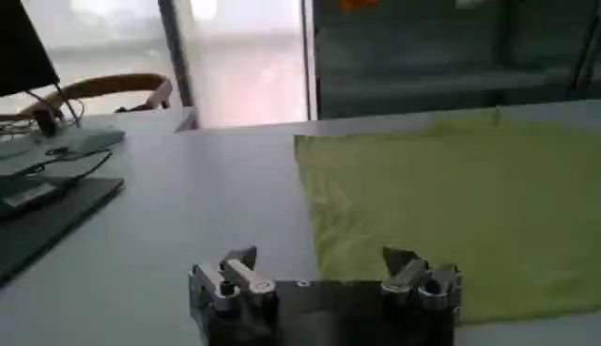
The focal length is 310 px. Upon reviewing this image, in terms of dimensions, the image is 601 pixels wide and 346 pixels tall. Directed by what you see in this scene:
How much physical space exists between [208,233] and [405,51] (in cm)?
145.5

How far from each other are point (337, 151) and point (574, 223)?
0.323 metres

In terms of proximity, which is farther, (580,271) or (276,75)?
(276,75)

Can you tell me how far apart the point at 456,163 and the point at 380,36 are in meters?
1.187

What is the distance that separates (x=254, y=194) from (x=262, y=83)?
1.441 meters

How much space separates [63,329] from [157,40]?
1735mm

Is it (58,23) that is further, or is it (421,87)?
(58,23)

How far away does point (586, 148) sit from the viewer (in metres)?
0.487

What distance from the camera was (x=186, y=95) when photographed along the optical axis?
69.58 inches

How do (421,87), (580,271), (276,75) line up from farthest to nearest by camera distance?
(276,75) > (421,87) > (580,271)

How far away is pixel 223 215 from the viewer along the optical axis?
1.270 feet

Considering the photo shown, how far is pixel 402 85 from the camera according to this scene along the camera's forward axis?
1208 mm

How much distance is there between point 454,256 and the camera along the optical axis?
0.302 m

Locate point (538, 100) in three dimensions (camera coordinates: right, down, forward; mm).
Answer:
(1016, -328, 1316)

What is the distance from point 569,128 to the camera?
564mm

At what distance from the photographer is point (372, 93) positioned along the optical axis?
1180mm

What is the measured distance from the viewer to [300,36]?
1.634 m

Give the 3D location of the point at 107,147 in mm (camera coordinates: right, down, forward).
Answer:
(-397, -61, 629)

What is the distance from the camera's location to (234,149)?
576mm

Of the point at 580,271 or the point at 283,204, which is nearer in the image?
the point at 580,271

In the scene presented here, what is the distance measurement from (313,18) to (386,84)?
39.9 cm

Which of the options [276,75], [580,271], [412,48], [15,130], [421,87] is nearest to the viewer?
[580,271]

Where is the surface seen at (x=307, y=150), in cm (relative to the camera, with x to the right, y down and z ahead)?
(1.0, -4.5, 54.2)
